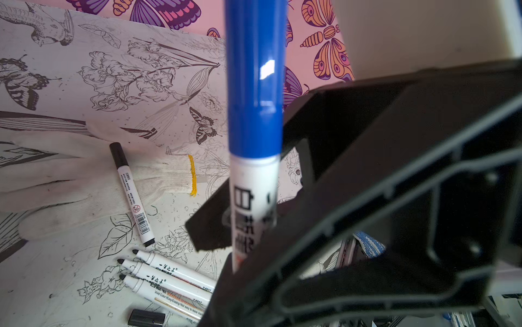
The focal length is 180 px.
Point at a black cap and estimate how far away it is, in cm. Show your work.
Location: (119, 155)
Endpoints: (113, 142), (122, 165)
Span in pixels = sqrt((122 - 113)^2 + (165 - 142)^2) = 25 px
Real span ≈ 3.3 cm
Depth = focal length * real span / span in pixels = 180 * 3.3 / 25 = 23.8 cm
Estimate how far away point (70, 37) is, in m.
0.32
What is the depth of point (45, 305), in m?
0.17
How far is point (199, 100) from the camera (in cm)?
42.8
